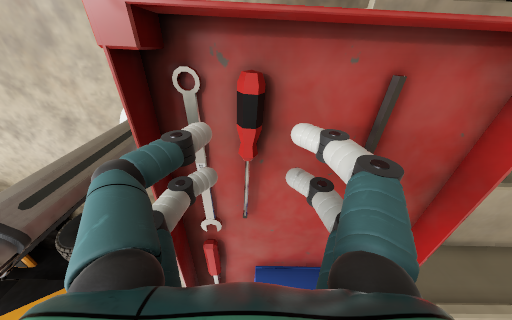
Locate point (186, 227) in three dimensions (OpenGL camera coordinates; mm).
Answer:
(-119, -116, -313)

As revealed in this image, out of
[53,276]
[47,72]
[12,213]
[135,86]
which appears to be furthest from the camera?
[53,276]

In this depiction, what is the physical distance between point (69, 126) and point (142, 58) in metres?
1.275

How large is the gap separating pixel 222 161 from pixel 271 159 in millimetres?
65

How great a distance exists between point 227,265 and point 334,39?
0.412 m

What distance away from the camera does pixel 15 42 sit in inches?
32.25

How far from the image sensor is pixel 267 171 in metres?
0.251

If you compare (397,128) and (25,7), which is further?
(25,7)

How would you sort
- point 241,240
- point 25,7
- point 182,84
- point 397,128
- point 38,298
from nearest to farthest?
point 182,84 → point 397,128 → point 241,240 → point 25,7 → point 38,298

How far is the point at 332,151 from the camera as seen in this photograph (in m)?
0.095

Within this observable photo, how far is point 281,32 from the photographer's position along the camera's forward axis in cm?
16.8

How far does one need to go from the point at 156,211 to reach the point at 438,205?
372 mm

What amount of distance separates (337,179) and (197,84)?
21.7cm

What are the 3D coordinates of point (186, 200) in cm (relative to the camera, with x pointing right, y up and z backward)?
(-4.5, -2.6, -11.7)

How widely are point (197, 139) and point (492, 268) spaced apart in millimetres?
950

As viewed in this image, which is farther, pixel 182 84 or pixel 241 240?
pixel 241 240

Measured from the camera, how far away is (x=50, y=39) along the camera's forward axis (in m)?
0.814

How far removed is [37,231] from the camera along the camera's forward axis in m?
0.392

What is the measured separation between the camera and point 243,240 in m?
0.333

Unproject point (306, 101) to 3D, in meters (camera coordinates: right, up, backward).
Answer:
(0.056, 0.065, -0.201)

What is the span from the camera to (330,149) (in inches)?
3.82

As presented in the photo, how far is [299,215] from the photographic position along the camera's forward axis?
0.979ft

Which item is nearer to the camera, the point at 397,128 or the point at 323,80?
the point at 323,80
